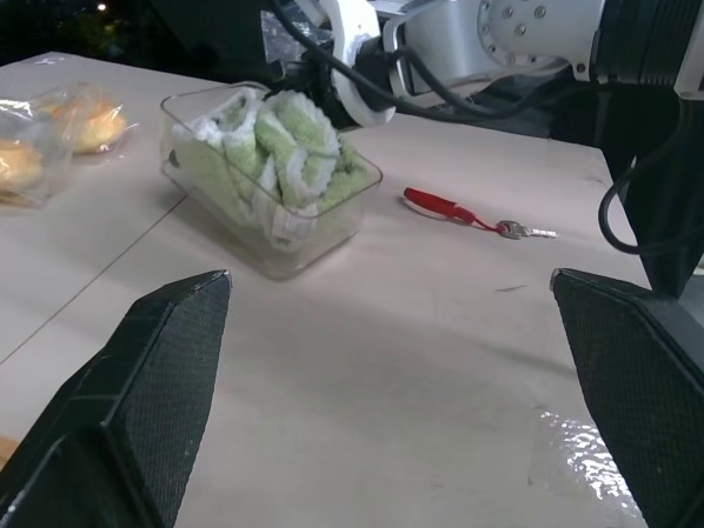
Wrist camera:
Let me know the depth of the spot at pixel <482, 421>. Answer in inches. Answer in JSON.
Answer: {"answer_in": 9.9}
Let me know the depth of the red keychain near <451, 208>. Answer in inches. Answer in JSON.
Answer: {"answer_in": 16.9}
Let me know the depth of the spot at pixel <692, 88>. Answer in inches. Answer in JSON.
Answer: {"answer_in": 8.4}
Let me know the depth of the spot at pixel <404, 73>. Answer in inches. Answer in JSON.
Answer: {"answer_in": 11.2}
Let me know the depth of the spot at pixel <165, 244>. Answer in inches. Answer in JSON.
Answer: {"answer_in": 14.2}
